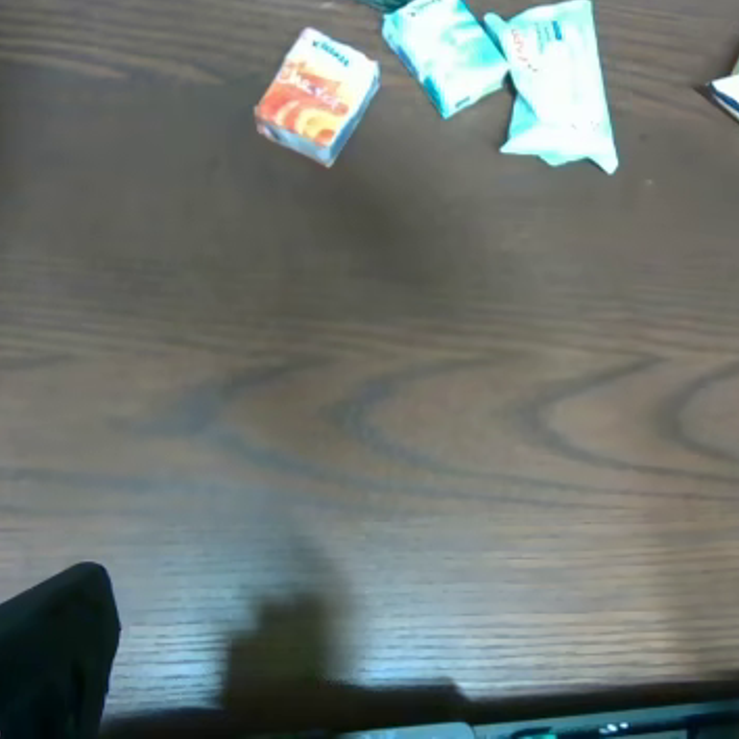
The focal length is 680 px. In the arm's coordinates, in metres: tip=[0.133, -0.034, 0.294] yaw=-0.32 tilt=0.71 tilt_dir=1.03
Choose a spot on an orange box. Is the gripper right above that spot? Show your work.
Orange box: at (328, 80)
Going straight down, the gripper lands at: (330, 546)
Error right in the picture ≈ -0.016 m
Error up in the picture ≈ 0.281 m
Picture right, in the arm's axes = (cos(yaw), sin(yaw)) = (cos(-0.32), sin(-0.32)) = (0.949, -0.315)
Picture up, in the arm's axes = (-sin(yaw), cos(yaw)) = (0.315, 0.949)
Move = error right · picture right + error up · picture up = -0.016 · (0.949, -0.315) + 0.281 · (0.315, 0.949) = (0.073, 0.272) m
Target = tip + move = (0.133, -0.034) + (0.073, 0.272) = (0.206, 0.238) m
Distance to move = √(0.073² + 0.272²) = 0.282 m
Lined up (within 0.02 m)? 0.282 ≥ 0.02, so no
